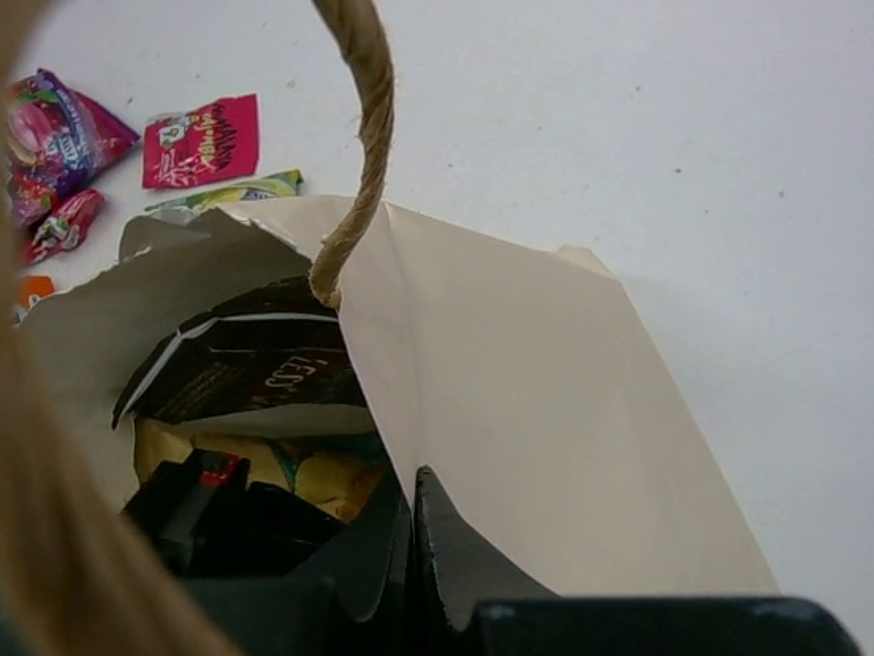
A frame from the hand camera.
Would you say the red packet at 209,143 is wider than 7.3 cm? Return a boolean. true
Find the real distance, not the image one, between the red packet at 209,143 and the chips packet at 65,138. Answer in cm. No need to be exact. ~12 cm
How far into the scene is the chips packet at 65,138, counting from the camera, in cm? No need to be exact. ~54 cm
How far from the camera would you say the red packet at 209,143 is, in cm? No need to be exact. ~55 cm
